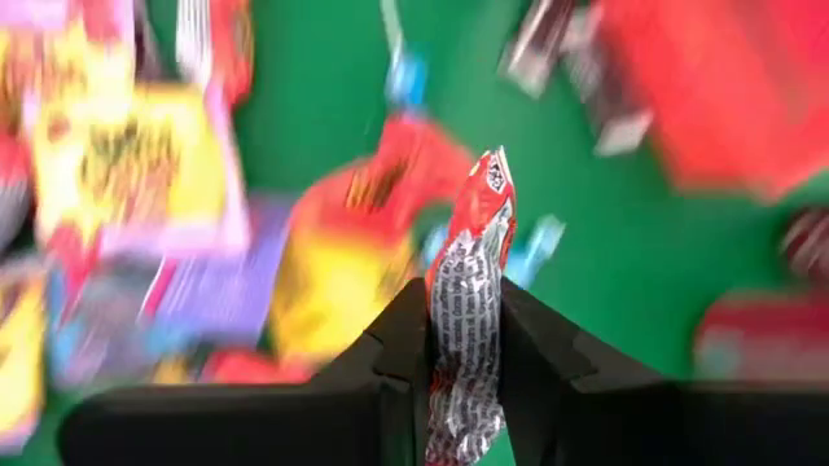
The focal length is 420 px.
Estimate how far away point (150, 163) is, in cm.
17.2
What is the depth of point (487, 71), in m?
0.239
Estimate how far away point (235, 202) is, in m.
0.179
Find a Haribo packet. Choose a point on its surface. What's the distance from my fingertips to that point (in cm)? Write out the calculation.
Where the fingertips would meet: pixel (454, 304), depth ~ 10.9 cm
Haribo packet: pixel (464, 272), depth ~ 8.3 cm
Forward = object depth - fingertip depth = 8.3 - 10.9 = -2.6 cm
Right of the fingertips ~ -0.1 cm
Down from the fingertips ~ -1.1 cm
Straight-line distance = sqrt(forward**2 + right**2 + down**2) = sqrt((-2.6)**2 + (-0.1)**2 + (-1.1)**2) = 2.8 cm
